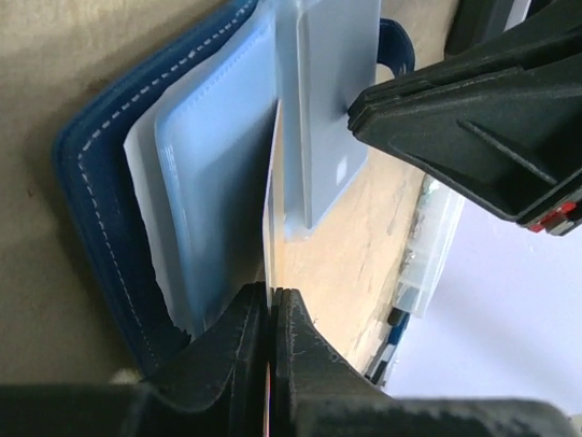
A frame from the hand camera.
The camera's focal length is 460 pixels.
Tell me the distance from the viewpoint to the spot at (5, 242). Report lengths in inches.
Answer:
3.2
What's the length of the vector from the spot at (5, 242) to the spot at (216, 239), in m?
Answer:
0.049
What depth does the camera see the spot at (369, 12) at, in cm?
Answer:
17.1
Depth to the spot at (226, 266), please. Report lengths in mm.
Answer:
128
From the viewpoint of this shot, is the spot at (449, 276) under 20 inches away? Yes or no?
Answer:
No
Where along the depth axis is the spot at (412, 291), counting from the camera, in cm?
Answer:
60.9
